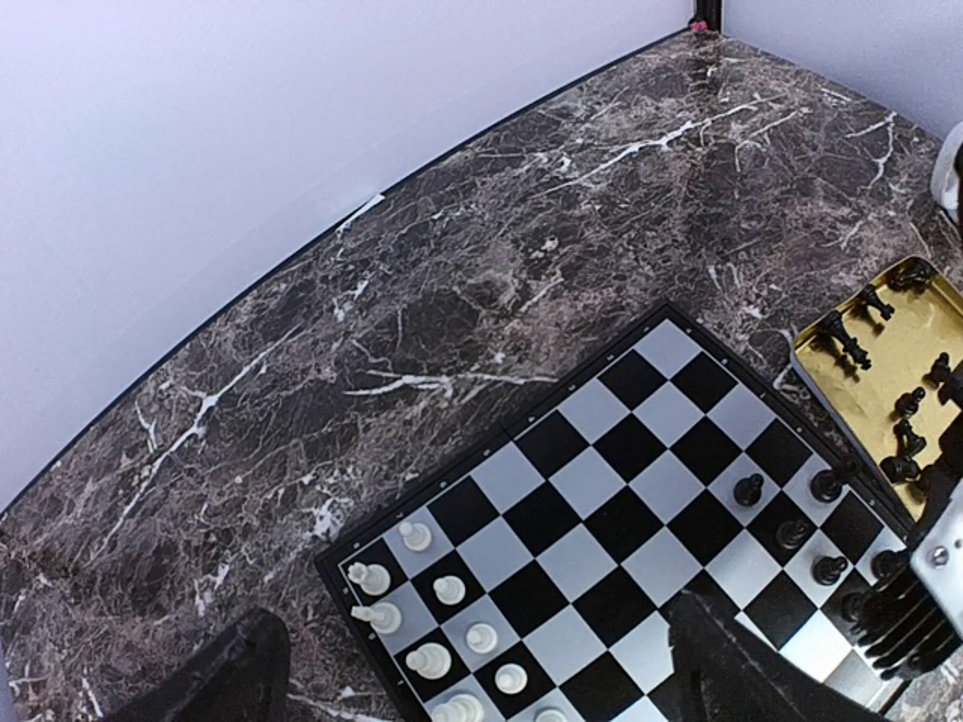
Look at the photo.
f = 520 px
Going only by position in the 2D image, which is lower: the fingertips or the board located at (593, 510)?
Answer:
the fingertips
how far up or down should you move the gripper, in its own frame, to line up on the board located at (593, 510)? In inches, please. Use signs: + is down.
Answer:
+3.7
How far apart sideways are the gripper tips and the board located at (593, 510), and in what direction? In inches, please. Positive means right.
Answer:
+2.5
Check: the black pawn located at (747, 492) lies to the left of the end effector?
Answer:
no
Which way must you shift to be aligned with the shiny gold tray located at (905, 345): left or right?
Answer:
right
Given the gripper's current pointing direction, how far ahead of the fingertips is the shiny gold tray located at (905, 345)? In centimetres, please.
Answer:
19.5
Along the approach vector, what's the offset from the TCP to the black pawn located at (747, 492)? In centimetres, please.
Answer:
13.2
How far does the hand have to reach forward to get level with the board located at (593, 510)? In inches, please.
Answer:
5.9
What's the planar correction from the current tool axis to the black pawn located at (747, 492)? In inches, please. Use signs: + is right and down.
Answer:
(+5.7, +3.0)
